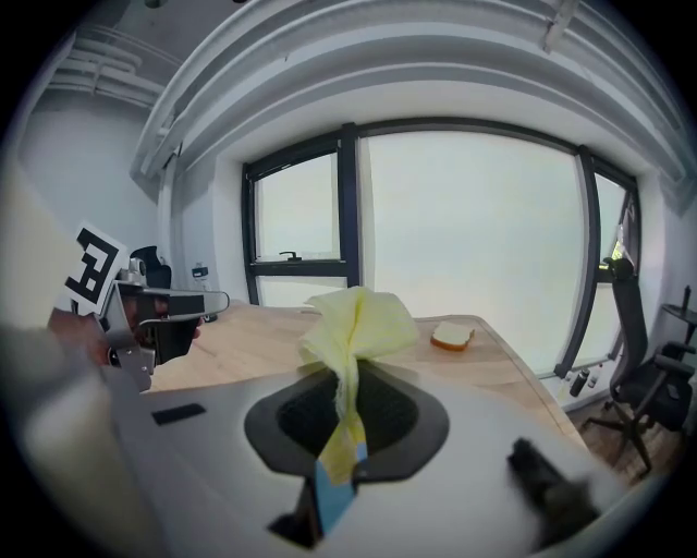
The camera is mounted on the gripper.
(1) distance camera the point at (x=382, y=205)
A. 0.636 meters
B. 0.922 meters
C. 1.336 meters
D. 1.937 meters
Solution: B
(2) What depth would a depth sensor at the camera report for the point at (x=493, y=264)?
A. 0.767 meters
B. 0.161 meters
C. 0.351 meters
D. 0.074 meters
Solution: A
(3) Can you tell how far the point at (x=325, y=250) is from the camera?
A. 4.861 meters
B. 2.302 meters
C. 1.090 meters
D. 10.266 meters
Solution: C
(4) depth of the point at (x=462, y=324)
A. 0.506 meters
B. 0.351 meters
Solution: A
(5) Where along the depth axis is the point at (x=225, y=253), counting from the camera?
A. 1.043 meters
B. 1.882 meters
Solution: A
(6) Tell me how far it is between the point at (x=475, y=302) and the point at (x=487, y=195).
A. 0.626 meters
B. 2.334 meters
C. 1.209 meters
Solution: A
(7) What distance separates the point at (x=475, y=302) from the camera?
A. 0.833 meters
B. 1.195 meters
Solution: A
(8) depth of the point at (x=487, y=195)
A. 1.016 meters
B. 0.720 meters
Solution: B
